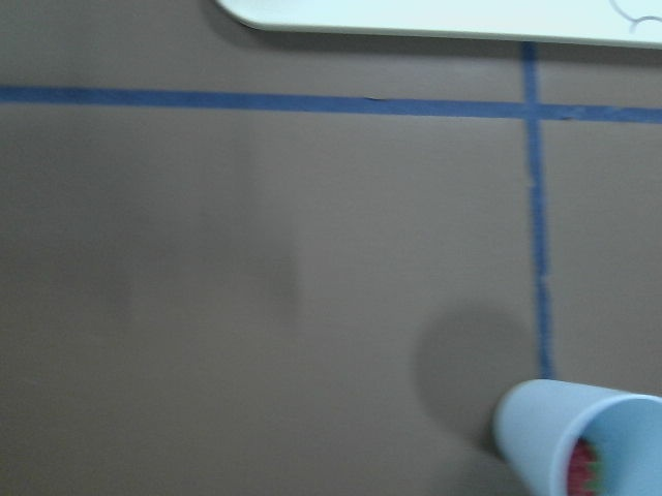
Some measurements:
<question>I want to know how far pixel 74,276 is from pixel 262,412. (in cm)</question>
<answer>13.7</answer>
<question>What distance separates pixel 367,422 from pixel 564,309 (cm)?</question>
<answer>14.0</answer>
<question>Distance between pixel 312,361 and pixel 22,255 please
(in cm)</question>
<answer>18.3</answer>
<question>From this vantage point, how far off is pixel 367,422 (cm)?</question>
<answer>29.1</answer>
